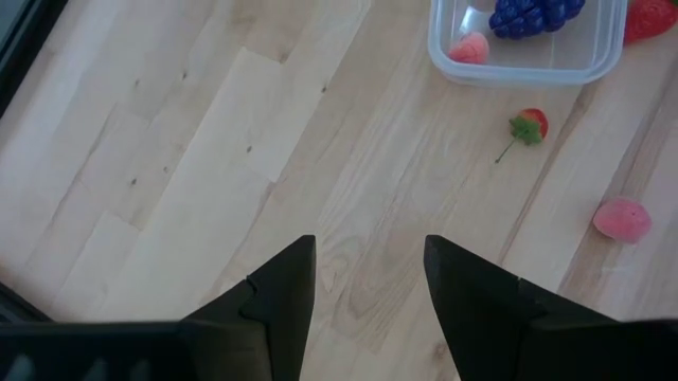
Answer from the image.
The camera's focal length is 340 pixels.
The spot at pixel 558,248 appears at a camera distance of 0.26 metres.
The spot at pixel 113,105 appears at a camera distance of 0.33 metres.
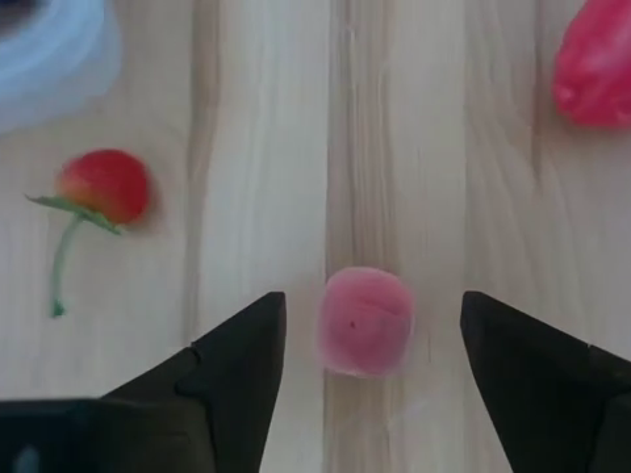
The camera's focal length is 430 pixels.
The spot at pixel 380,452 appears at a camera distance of 0.14 metres.
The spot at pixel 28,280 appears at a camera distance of 0.15 metres.
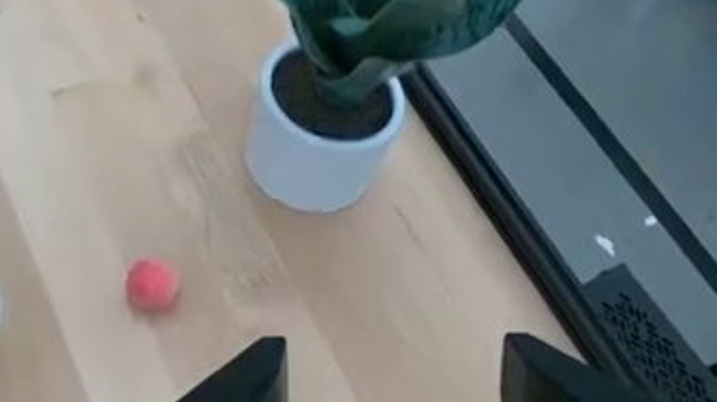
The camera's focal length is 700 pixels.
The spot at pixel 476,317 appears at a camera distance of 0.46 metres.
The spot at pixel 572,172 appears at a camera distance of 1.80 metres.
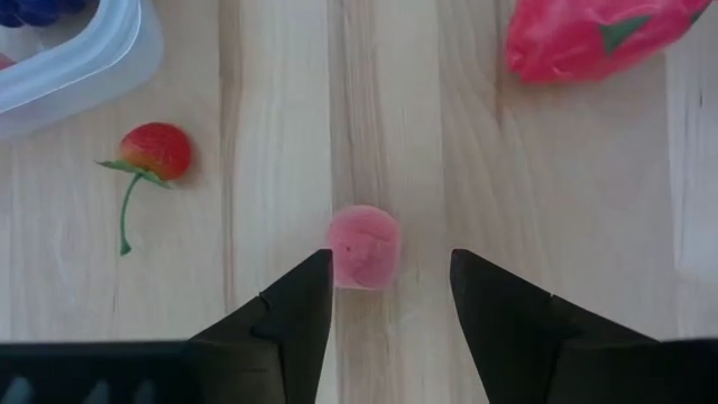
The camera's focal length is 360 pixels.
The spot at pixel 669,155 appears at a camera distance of 0.15 metres.
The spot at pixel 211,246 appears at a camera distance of 0.15 metres.
